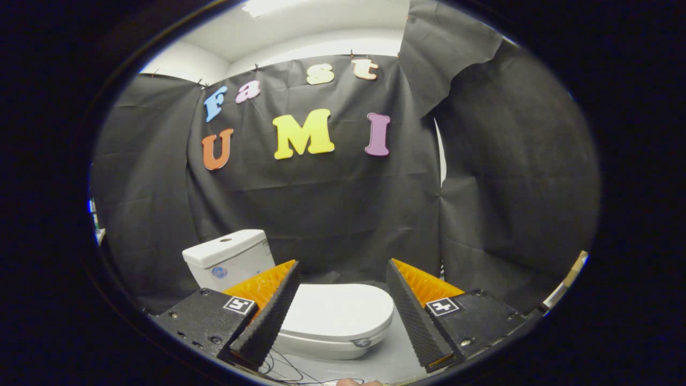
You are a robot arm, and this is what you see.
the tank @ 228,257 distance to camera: 15.8 in.
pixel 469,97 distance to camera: 16.3 in.
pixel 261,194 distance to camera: 40.3 in.
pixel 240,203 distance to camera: 40.2 in.
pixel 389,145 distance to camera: 38.6 in.
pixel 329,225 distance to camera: 43.3 in.
